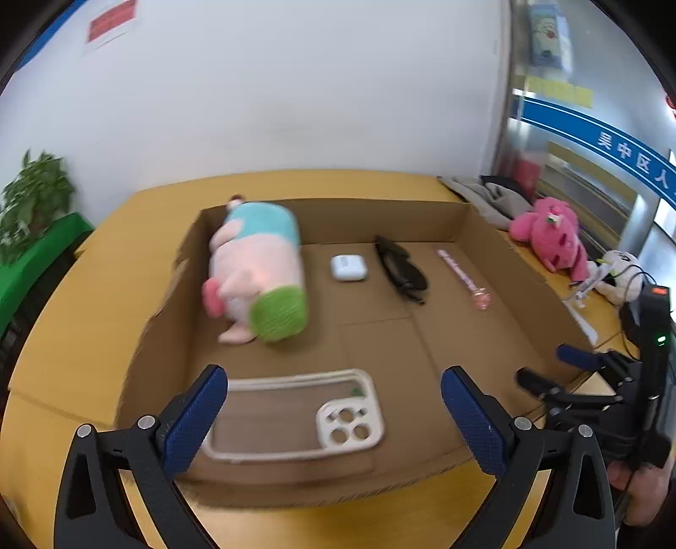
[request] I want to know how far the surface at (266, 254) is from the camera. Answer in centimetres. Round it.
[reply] 24
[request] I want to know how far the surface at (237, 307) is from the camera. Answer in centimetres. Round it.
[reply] 23
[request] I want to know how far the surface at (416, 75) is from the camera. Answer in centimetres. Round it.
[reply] 60
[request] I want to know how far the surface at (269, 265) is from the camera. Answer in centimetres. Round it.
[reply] 24
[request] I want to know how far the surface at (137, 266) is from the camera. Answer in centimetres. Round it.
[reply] 37
